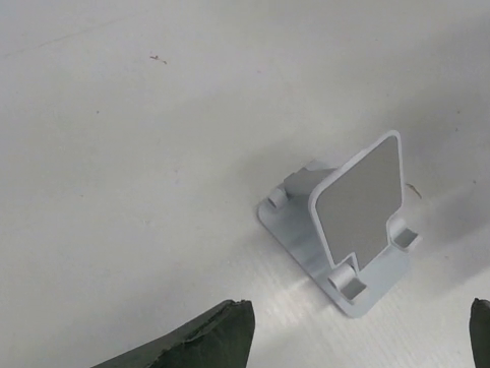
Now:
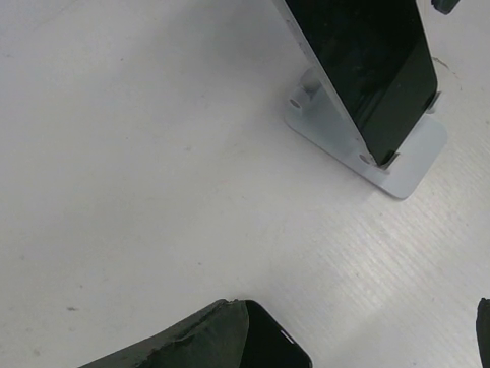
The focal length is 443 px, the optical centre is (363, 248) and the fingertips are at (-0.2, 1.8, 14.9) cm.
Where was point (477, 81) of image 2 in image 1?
[444, 217]
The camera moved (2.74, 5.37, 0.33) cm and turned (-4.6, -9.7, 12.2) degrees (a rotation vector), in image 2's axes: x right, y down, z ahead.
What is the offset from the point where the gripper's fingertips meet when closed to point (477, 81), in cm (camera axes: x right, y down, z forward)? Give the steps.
Match in image 1: (444, 217)
Lens distortion: small
Without the rotation = (444, 217) rotated by (4.6, 9.7, -12.2) degrees = (513, 153)
Shift in y = 153 - 81 = 72 px
Pixels from centre = 153 - 248 = -95 px
Depth = (focal length · move down - pixels from centre · move ahead) / shift = (443 · 5.37 - (-95) · 0.33) / 72 = (2378.91 - (-31.35)) / 72 = 2410.26 / 72 = 33.5 cm
Right of the camera = (x - centre x) · depth / focal length = (477 - 363) · 33.5 / 443 = 8.6 cm
Down from the camera = (y - centre y) · depth / focal length = (81 - 248) · 33.5 / 443 = -12.6 cm
Offset = (right, down, depth) - fingertips = (8.6, -12.6, 33.5) - (-0.2, 1.8, 14.9) = (8.8, -14.4, 18.6) cm
Would closing now pinch that exact spot? no
